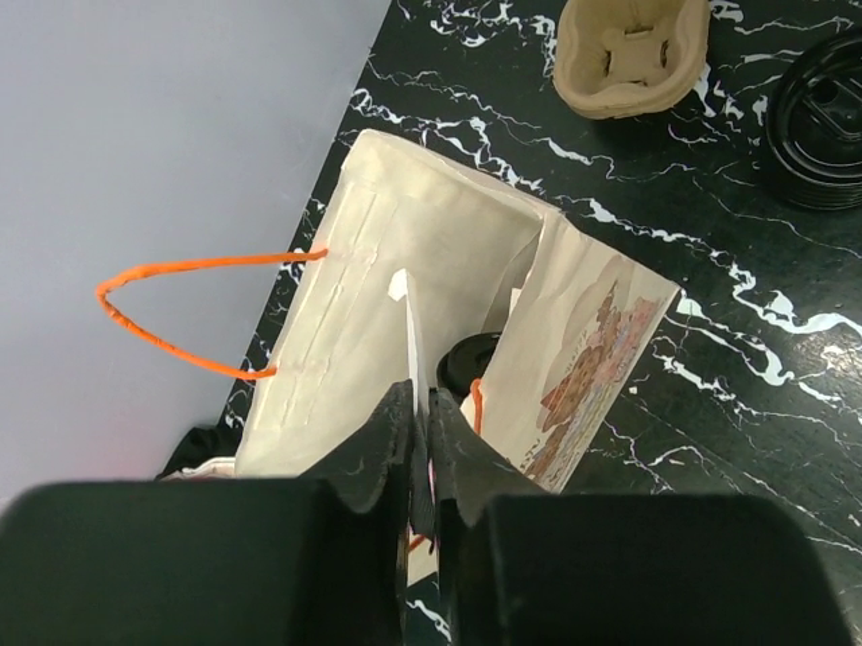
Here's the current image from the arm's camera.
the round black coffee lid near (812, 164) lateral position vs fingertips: right: 231 millimetres
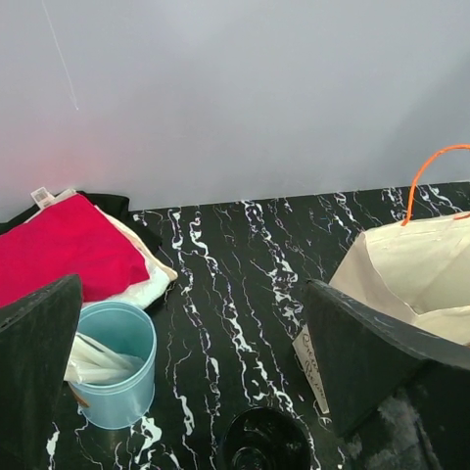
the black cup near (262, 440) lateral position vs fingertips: right: 77 millimetres
